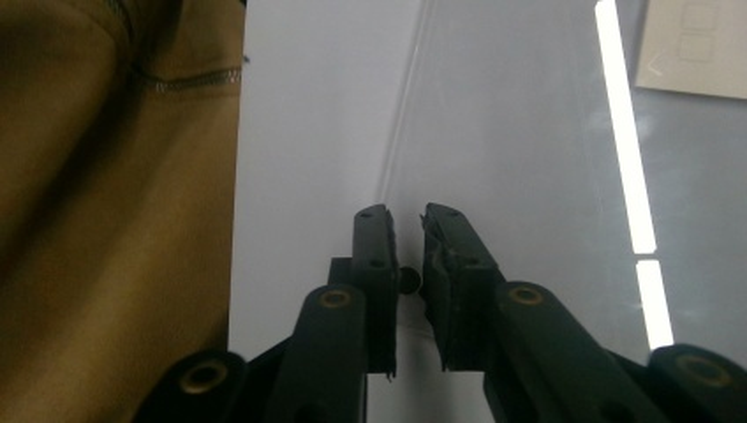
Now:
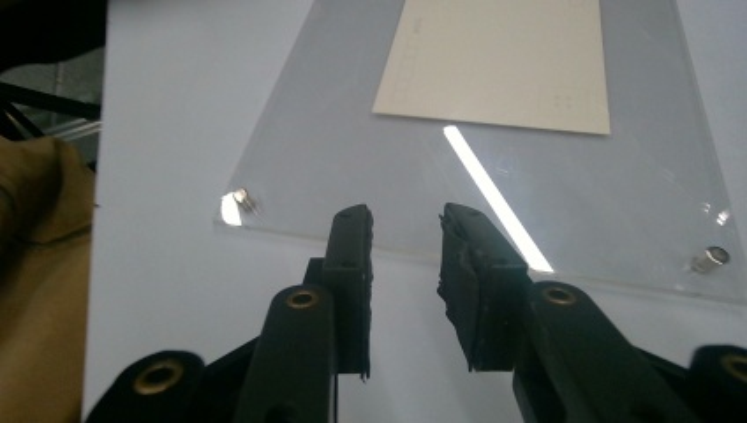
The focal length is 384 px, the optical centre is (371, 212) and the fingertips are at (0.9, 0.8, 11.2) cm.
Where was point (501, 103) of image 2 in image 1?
out of view
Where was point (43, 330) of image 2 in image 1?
[174, 224]
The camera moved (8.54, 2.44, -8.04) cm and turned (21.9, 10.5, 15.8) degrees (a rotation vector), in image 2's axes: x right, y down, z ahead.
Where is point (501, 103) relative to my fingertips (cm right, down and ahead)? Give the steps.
Match in image 1: out of view, so can't triangulate
Depth by eye ≈ 22.2 cm
Right of the camera = (x - centre x) · depth / focal length = (501 - 371) · 22.2 / 384 = 7.5 cm
Down from the camera = (y - centre y) · depth / focal length = (103 - 212) · 22.2 / 384 = -6.3 cm
From the fingertips = (right, down, depth) - fingertips = (7.5, -6.3, 22.2) - (0.9, 0.8, 11.2) = (6.6, -7.1, 11.0) cm
Between the fingers? no
